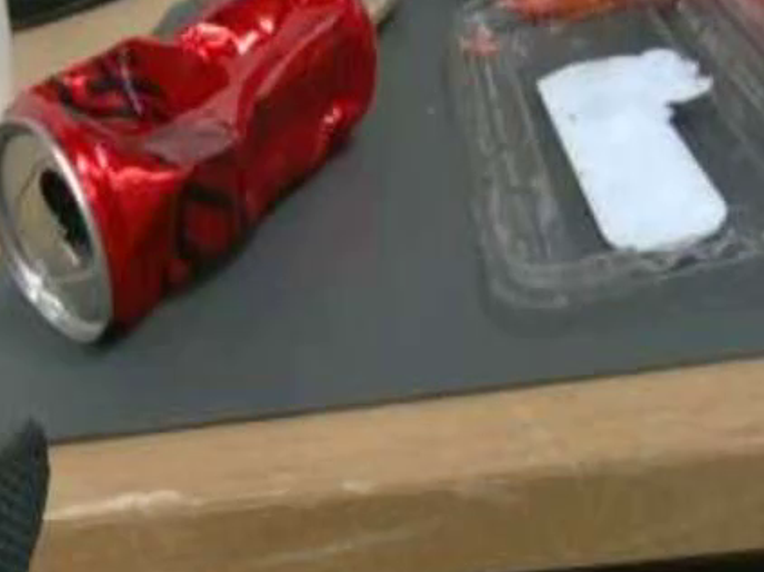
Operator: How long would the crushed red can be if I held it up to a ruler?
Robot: 142 mm
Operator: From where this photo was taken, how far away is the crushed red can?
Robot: 245 mm
